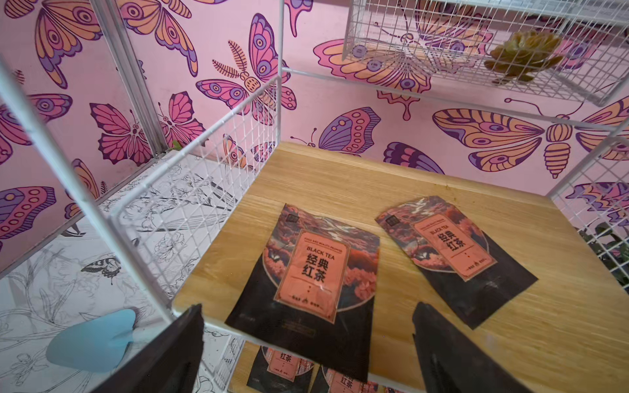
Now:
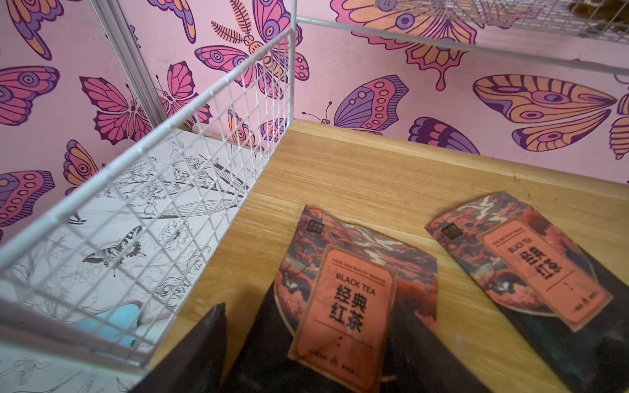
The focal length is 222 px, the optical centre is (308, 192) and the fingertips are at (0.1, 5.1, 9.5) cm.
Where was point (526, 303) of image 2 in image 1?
[437, 265]
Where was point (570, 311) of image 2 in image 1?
[464, 269]
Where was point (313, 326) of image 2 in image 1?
[290, 280]
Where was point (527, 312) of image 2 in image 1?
[436, 271]
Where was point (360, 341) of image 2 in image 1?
[323, 288]
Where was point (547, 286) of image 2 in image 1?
[452, 254]
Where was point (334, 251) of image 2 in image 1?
[306, 232]
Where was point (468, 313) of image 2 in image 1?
[399, 273]
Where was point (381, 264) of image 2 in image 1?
[339, 240]
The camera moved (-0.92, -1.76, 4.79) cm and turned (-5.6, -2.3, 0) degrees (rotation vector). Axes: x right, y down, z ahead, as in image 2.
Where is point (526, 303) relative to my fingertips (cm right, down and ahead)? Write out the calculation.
Match in image 1: (437, 265)
Lens distortion: small
Corrected for the turn = (437, 265) rotated by (5.6, 2.3, 0) degrees = (445, 243)
Disparity in x = 445 - 526 = -81 px
Pixels from centre = 445 - 308 = 137 px
Depth = (focal length * move right - pixels from centre * move ahead) / disparity = (222 * (-0.92) - 137 * 4.79) / (-81) = (-204.24 - 656.23) / (-81) = -860.47 / (-81) = 10.6 cm
Right of the camera ~ 10.5 cm
Down from the camera ~ 5.0 cm
From the fingertips = (right, down, depth) - fingertips = (10.5, 5.0, 10.6) - (0.1, 5.1, 9.5) = (10.4, -0.1, 1.1) cm
Is that point where the fingertips would close? no
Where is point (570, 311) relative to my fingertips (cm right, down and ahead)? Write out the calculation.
Match in image 1: (464, 269)
Lens distortion: small
Corrected for the turn = (464, 269) rotated by (5.6, 2.3, 0) degrees = (473, 247)
Disparity in x = 473 - 570 = -97 px
Pixels from centre = 473 - 308 = 165 px
Depth = (focal length * move right - pixels from centre * move ahead) / disparity = (222 * (-0.92) - 165 * 4.79) / (-97) = (-204.24 - 790.35) / (-97) = -994.59 / (-97) = 10.3 cm
Right of the camera ~ 12.2 cm
Down from the camera ~ 5.2 cm
From the fingertips = (right, down, depth) - fingertips = (12.2, 5.2, 10.3) - (0.1, 5.1, 9.5) = (12.1, 0.1, 0.8) cm
Is that point where the fingertips would close? no
